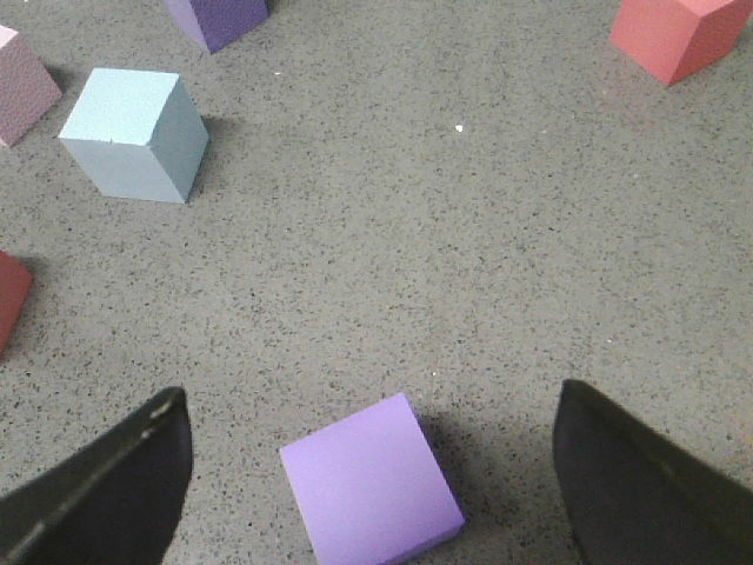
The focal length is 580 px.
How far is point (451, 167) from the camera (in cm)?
39.9
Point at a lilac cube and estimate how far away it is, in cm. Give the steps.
Position in the image: (371, 483)
Edge pixels: (303, 523), (435, 460)
Size in pixels = sqrt((435 - 303)**2 + (523 - 460)**2) = 146 px
Real size ~ 6.0 cm
Depth = focal length * real size / size in pixels = 580 * 6.0 / 146 = 23.8 cm
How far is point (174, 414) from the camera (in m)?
0.10
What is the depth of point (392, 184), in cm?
39.5
